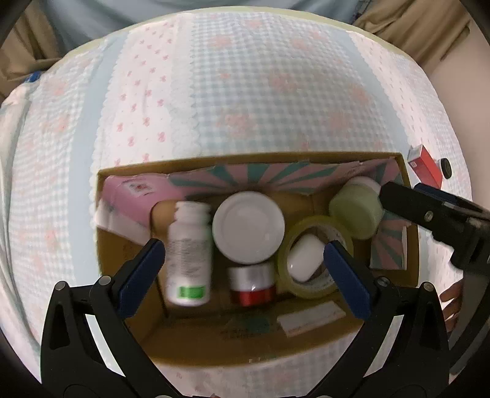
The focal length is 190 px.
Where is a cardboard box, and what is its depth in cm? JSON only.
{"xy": [199, 336], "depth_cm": 14.1}
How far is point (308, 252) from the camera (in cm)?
20.8
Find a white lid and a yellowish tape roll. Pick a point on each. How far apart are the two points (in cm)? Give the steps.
White lid: pixel (247, 221), depth: about 17.3 cm
Yellowish tape roll: pixel (320, 286), depth: about 18.4 cm
Difference across the image: about 11.9 cm
Depth difference = 18.4 - 17.3 = 1.1 cm
Distance = sqrt(difference across the image^2 + depth difference^2) = sqrt(11.9^2 + 1.1^2) = 12.0 cm
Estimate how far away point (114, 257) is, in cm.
12.7
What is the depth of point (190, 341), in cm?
13.2
